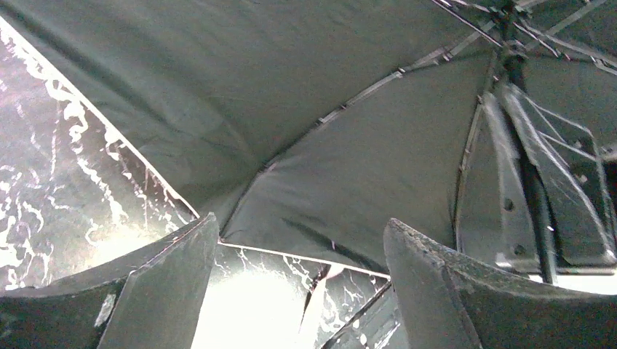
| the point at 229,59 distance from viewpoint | 37 centimeters |
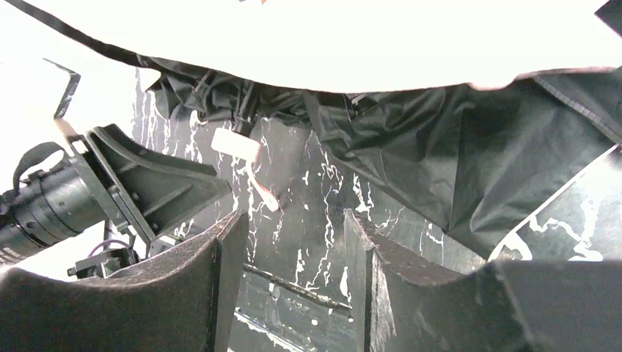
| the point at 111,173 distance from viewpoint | 24 centimeters |
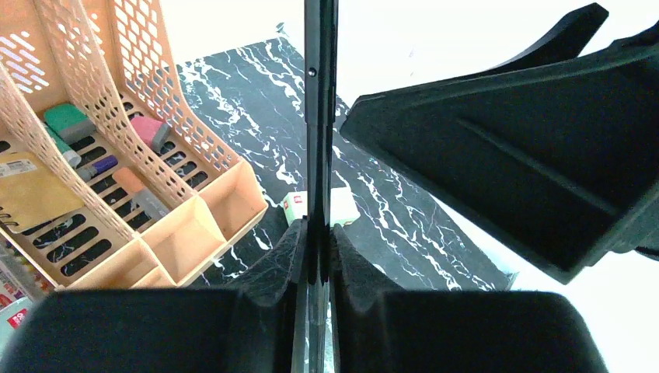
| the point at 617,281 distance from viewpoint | 55 centimeters |
